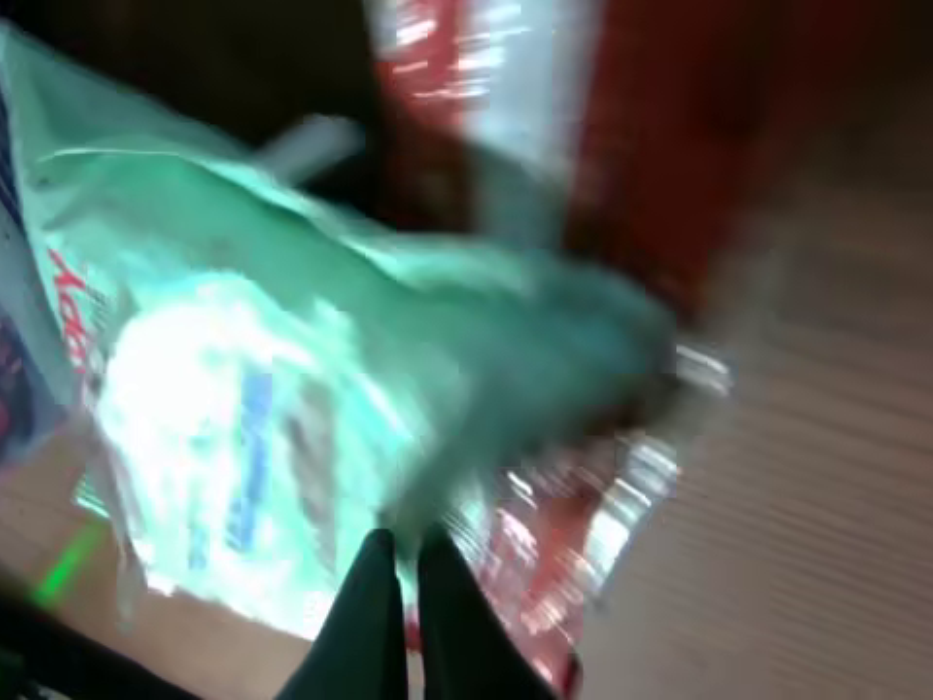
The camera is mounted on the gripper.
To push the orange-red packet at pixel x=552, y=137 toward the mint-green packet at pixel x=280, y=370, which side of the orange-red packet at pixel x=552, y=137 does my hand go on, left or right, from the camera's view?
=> right
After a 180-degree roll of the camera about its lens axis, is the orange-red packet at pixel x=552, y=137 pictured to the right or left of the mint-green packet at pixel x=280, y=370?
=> left
